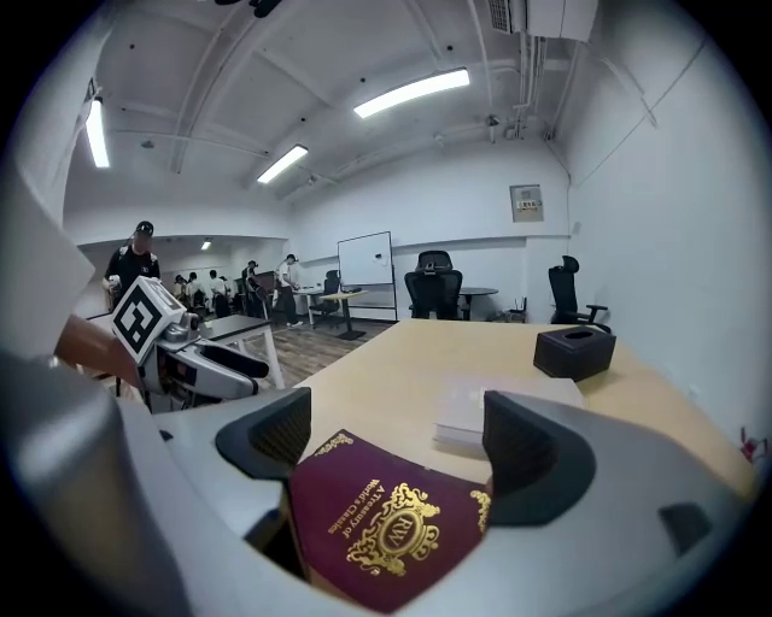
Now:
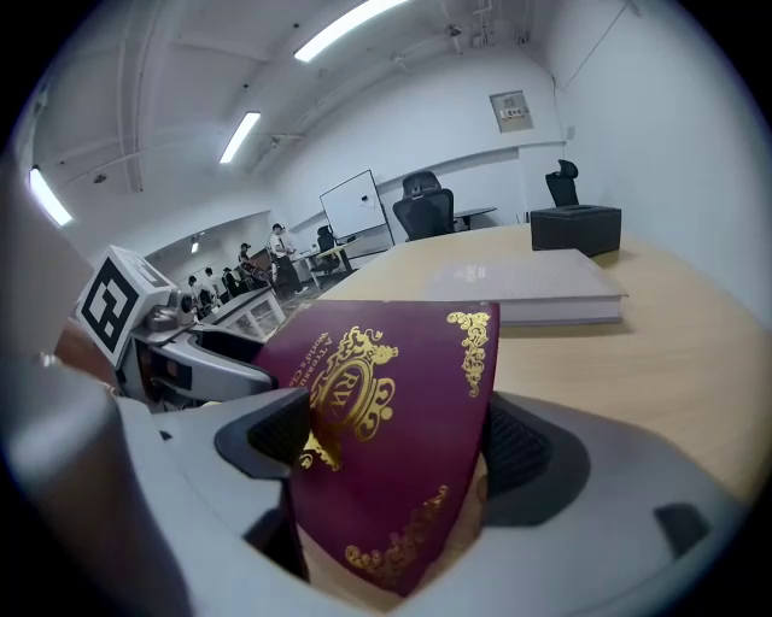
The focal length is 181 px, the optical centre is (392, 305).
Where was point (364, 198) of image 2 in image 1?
[378, 255]
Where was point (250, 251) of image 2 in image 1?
[257, 269]
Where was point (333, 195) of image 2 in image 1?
[350, 245]
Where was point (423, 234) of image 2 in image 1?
[427, 305]
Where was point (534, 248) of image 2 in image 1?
[535, 364]
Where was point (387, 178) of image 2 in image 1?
[403, 243]
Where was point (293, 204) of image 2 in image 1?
[311, 241]
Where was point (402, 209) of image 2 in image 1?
[413, 280]
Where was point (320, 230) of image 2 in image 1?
[329, 273]
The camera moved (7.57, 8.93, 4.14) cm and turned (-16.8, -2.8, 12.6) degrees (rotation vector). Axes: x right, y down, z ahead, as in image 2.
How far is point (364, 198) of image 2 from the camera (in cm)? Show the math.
In image 1: (378, 255)
Lens distortion: too large to triangulate
Depth by eye ≈ 269.7 cm
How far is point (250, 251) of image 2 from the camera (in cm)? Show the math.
In image 1: (257, 269)
Lens distortion: too large to triangulate
Depth by eye ≈ 460.0 cm
